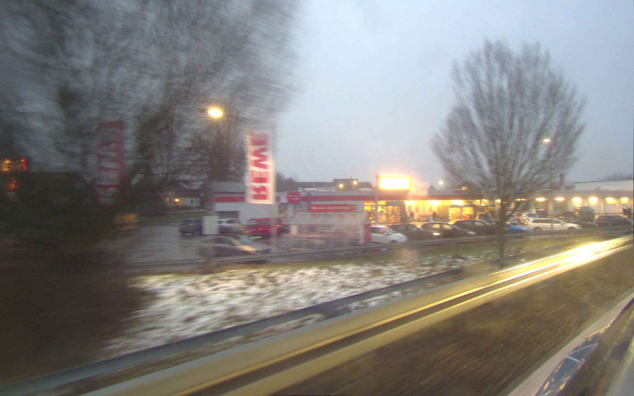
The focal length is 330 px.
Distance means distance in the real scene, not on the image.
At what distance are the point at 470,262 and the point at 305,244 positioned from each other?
1027 centimetres

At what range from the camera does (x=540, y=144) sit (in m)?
9.80

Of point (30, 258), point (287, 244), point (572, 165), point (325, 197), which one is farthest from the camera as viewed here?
point (325, 197)

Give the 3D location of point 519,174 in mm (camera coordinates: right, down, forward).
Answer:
(6656, -617, 10569)

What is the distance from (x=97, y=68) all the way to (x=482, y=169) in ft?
43.3

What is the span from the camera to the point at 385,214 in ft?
182

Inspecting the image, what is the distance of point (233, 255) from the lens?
16.7 metres

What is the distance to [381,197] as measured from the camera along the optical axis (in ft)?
159

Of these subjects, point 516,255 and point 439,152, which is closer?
point 439,152

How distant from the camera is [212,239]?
16.5 meters

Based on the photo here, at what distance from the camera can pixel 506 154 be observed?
423 inches

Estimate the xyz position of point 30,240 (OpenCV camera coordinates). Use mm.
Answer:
(-3425, 542, 3984)

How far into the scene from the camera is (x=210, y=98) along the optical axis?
2842 millimetres

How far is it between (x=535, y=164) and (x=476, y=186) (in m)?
2.38

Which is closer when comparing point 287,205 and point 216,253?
point 216,253

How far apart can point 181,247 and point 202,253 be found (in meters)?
5.42

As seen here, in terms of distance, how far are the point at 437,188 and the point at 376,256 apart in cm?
3601

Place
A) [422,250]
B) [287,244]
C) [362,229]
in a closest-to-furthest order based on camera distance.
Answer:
[362,229] → [422,250] → [287,244]

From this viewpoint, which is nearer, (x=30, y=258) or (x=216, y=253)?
(x=30, y=258)

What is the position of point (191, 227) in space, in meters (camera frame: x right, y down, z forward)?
(-11.84, 3.08, 31.91)

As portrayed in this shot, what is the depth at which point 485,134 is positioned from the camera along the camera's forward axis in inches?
490

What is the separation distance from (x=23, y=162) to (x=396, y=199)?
48566mm

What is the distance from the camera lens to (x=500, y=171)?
454 inches
